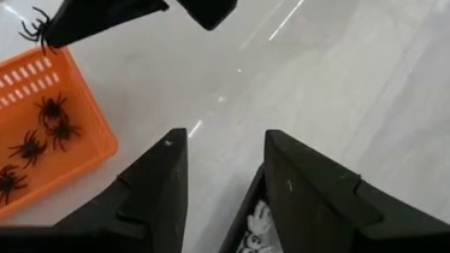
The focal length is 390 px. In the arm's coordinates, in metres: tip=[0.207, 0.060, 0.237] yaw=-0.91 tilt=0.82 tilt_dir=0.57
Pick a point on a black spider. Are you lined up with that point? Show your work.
Black spider: pixel (5, 182)
Spot straight below the gripper: (180, 230)
Gap right in the image ~ -0.150 m
Gap up in the image ~ 0.037 m
Image right, in the arm's axes = (cos(yaw), sin(yaw)) = (cos(-0.91), sin(-0.91)) = (0.614, -0.790)
Image up, in the arm's axes = (-sin(yaw), cos(yaw)) = (0.790, 0.614)
Move = gap right * image right + gap up * image up = -0.150 * (0.614, -0.790) + 0.037 * (0.790, 0.614) = (-0.063, 0.141) m
New position = tip + move = (0.207, 0.060) + (-0.063, 0.141) = (0.144, 0.201) m
Distance to move = sqrt((-0.063)**2 + 0.141**2) = 0.154 m
Lined up (within 0.02 m)? 0.154 >= 0.02, so no
